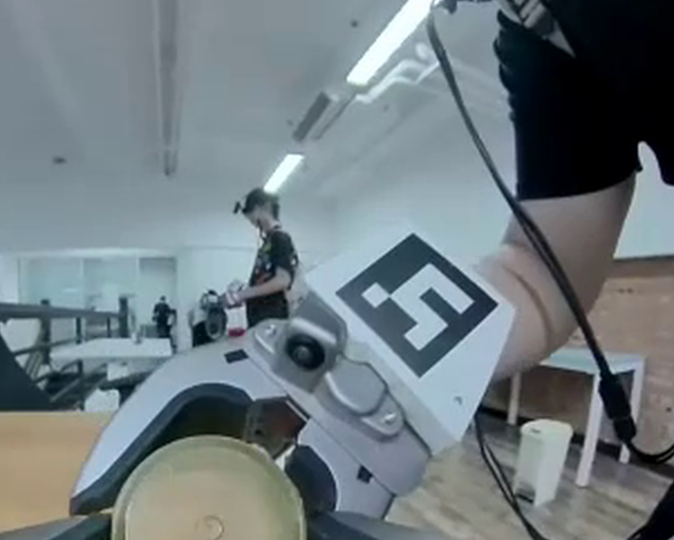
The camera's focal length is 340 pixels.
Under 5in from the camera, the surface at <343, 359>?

no

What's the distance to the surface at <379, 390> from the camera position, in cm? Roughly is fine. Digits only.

14

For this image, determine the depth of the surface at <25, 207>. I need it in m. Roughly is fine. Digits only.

3.68

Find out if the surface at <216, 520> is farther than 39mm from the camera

yes

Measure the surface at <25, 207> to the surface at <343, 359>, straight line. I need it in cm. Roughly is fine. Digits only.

580

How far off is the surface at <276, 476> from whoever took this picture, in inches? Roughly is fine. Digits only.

3

